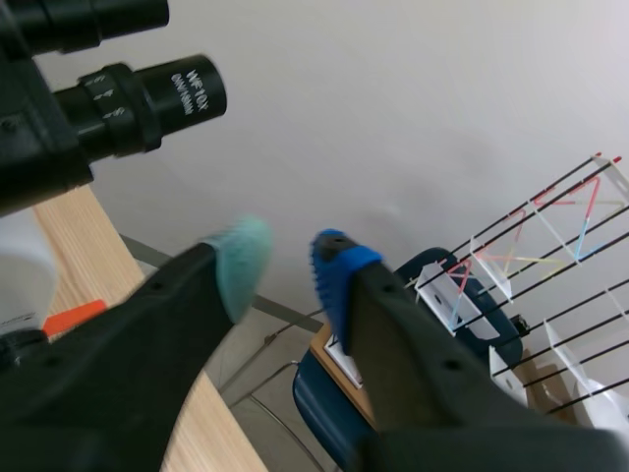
Seen from the camera, the blue chair at (329, 403) lies further off than the spot at pixel (252, 29) by about 15.1 centimetres.
From where the picture was taken, the spot at pixel (44, 386) is about 5.5 centimetres away.
The z-distance from the camera to the spot at pixel (384, 115) is 97.4 centimetres.
Depth-wise, of the spot at pixel (274, 430) and the spot at pixel (531, 76), the nearer is the spot at pixel (531, 76).
